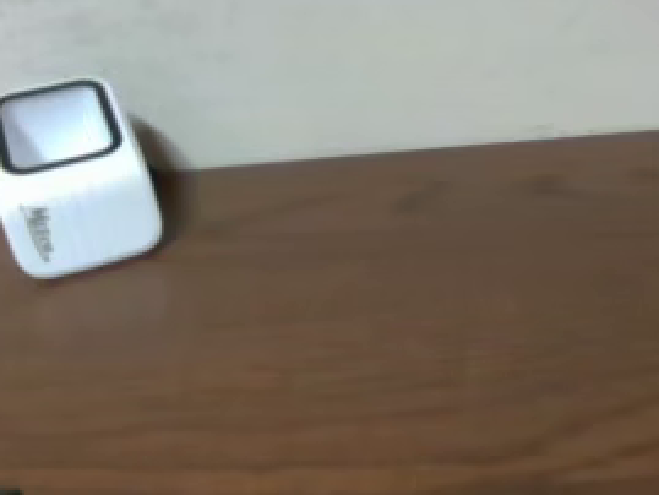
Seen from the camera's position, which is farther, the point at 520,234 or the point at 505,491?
the point at 520,234

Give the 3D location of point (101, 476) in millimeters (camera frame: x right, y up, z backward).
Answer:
(-95, -97, -348)

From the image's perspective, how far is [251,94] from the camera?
600 mm

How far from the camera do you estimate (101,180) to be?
487mm

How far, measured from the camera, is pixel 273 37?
0.58m

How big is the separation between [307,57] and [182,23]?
0.293ft

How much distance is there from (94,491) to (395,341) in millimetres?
153

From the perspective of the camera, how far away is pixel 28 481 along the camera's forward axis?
35.3 centimetres

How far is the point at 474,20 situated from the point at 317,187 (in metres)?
0.16

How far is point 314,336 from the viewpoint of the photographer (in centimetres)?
41.5

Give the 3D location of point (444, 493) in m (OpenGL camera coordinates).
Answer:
(0.046, -0.097, -0.308)

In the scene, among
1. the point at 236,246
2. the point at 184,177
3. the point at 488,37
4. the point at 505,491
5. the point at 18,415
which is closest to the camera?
the point at 505,491

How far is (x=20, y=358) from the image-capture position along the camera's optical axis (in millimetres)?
438

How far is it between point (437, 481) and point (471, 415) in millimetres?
41

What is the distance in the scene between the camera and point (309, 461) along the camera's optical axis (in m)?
0.34

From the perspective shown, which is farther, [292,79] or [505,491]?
[292,79]

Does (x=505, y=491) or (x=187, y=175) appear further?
(x=187, y=175)

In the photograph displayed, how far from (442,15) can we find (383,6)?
42 millimetres

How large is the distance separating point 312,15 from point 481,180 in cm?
16.5

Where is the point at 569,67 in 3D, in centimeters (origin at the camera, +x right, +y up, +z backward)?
(17.7, 13.2, -56.9)

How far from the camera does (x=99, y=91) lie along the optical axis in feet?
1.76

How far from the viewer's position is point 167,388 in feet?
1.30

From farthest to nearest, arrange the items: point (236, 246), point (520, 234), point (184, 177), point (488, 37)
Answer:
point (184, 177), point (488, 37), point (236, 246), point (520, 234)
